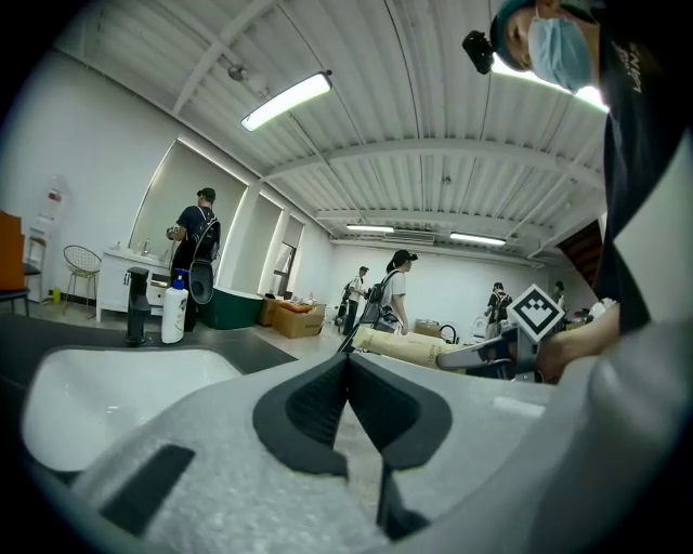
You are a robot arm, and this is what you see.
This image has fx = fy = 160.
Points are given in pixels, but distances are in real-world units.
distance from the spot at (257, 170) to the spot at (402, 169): 2.6 m
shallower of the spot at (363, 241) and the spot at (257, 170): the spot at (257, 170)
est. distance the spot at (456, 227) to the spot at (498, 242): 1.0 m
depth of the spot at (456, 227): 3.3 m
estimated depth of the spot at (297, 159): 2.4 m
